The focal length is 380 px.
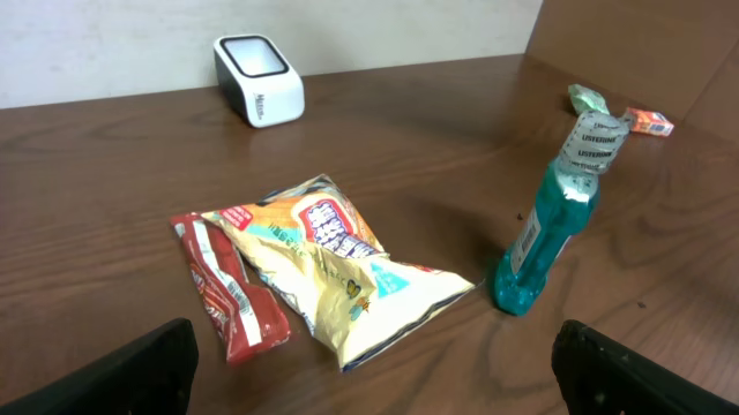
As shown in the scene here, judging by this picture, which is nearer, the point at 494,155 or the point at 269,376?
the point at 269,376

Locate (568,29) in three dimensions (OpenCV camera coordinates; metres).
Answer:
(0.480, -0.438, 0.907)

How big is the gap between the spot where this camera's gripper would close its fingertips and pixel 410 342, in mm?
217

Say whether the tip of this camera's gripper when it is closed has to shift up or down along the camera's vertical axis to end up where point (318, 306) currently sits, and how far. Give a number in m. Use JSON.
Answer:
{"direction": "down", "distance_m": 0.041}

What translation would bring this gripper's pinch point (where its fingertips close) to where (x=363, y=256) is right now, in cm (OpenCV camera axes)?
(-0.6, 0.2, 18.3)

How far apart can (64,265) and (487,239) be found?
0.39m

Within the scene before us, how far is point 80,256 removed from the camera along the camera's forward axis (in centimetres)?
31.5

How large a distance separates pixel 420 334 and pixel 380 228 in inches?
4.97

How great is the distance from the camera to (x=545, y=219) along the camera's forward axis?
272mm

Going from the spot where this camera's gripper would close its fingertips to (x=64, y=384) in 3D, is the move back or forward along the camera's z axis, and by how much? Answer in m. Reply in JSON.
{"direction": "back", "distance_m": 0.031}

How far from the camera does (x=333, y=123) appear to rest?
1.841 feet

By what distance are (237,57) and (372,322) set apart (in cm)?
42.5

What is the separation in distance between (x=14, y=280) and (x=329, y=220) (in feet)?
0.82

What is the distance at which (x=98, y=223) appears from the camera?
1.134 feet

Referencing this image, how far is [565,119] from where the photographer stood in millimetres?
711

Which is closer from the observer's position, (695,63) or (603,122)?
(603,122)

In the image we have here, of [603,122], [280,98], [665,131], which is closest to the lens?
[603,122]

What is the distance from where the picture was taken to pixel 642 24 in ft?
2.58

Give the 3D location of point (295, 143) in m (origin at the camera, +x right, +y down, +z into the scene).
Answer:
(-0.103, -0.087, 0.503)

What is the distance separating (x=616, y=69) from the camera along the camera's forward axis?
84.8 cm

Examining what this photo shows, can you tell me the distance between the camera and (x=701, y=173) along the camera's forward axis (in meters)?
0.61

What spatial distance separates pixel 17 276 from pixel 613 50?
1.08 metres

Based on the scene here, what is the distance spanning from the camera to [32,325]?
0.26 metres

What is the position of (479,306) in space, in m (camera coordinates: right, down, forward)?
(0.096, 0.088, 0.335)

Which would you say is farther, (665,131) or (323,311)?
(665,131)

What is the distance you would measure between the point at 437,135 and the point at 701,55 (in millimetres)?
593

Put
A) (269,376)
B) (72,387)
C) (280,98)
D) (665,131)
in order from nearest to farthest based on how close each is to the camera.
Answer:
(72,387) → (269,376) → (280,98) → (665,131)
